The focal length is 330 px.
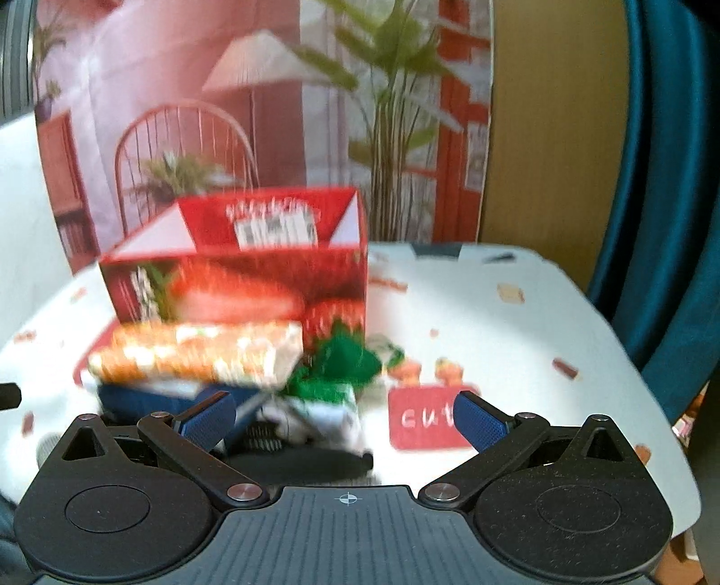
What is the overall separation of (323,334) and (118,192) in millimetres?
784

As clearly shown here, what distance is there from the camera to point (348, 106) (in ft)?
1.981

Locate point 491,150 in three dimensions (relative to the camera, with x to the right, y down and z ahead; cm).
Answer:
(31.4, -34.9, 61.1)

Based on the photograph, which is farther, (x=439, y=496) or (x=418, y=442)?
(x=418, y=442)

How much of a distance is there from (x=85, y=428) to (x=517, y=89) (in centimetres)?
79.1

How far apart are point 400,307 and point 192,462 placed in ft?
1.330

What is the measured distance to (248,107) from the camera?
610 millimetres

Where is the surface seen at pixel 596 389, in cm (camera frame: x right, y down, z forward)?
(28.7, 8.7, 29.9)

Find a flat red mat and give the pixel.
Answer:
(428, 419)

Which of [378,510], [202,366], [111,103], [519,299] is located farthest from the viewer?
[111,103]

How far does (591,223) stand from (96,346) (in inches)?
39.02

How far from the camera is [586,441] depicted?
65mm

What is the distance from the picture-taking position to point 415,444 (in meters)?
0.273

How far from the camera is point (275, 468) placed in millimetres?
228

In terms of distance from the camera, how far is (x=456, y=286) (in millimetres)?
495

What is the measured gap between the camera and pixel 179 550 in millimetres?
38

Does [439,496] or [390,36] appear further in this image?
[390,36]

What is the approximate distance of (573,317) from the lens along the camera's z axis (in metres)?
0.412
